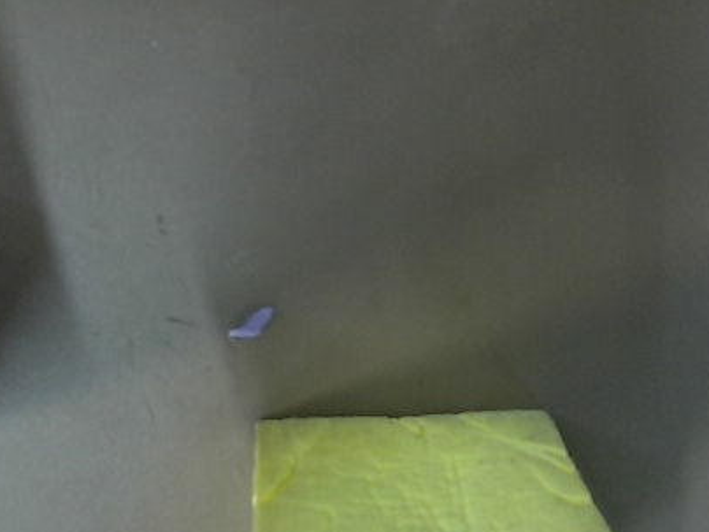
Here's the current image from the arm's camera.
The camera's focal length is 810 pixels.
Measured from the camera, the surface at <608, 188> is 151 millimeters away.
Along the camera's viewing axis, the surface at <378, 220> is 149 millimeters out.
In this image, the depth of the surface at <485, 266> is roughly 154 millimeters.
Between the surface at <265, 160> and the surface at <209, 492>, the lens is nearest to the surface at <265, 160>.
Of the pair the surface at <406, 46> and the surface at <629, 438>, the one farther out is the surface at <629, 438>.
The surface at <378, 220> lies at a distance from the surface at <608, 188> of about 43 millimeters.
